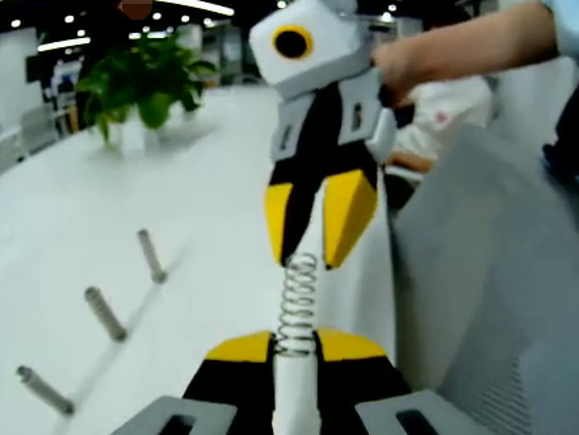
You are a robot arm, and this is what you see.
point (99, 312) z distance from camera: 17.4 cm.
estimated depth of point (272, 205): 16.4 cm.
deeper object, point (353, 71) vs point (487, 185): Point (487, 185).
